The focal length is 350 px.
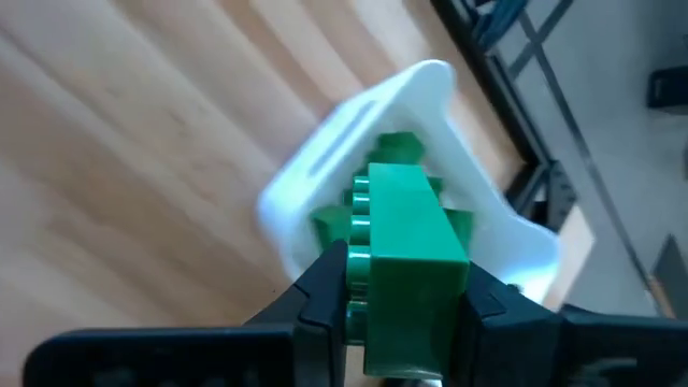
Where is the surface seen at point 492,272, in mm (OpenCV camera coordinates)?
(122, 66, 295)

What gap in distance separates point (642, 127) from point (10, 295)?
3287mm

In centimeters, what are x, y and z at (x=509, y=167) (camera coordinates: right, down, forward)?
(16.1, -2.8, 35.1)

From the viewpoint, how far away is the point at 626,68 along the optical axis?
2290 mm

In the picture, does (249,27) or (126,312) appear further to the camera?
(249,27)

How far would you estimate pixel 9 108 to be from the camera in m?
0.166

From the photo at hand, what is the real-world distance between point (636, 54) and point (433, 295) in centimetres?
314.1

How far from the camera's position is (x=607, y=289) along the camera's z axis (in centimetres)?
239.6

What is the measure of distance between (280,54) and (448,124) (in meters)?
0.121

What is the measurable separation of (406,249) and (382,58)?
22.8 centimetres

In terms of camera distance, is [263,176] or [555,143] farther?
[555,143]

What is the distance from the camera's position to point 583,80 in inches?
79.84

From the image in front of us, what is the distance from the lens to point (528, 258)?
278mm

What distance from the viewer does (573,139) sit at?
201.3 cm

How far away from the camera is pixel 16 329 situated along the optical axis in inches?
6.87

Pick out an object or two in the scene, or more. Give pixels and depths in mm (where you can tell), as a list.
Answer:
- white bin (321, 176)
- green studded block (406, 219): 87 mm

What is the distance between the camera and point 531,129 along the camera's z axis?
0.337 m
